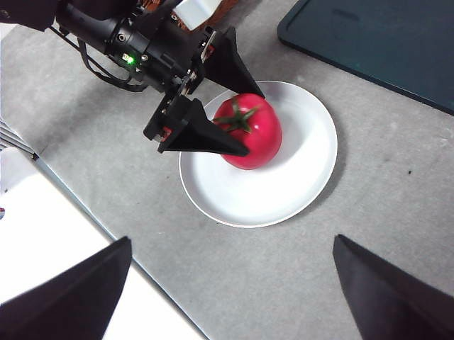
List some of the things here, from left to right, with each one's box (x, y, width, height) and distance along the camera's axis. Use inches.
1. white plate: [179, 81, 158, 147]; 14.0 in
2. dark green tray: [277, 0, 177, 115]; 14.6 in

